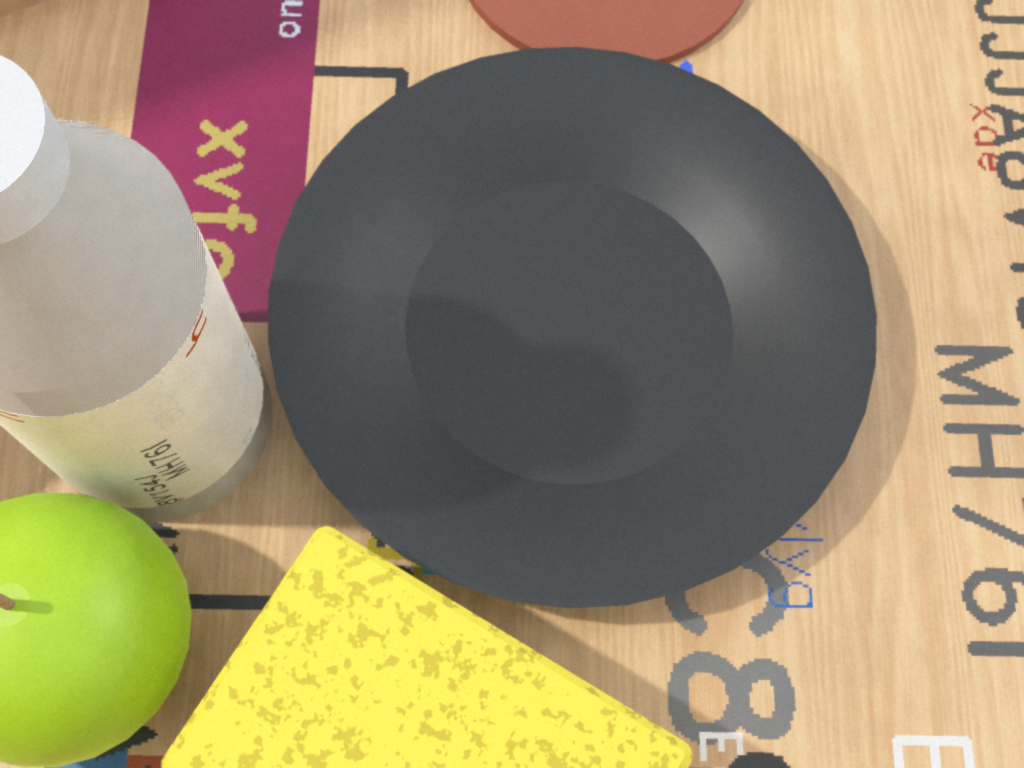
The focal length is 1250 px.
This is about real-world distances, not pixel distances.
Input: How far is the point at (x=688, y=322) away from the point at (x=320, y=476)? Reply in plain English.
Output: I get 0.108 m.
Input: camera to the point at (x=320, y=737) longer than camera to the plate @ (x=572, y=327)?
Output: No.
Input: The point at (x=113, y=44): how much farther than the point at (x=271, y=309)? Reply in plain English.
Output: 0.049 m.
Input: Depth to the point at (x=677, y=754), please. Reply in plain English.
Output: 0.265 m or so.
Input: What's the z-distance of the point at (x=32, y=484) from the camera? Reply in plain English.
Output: I'd say 0.324 m.
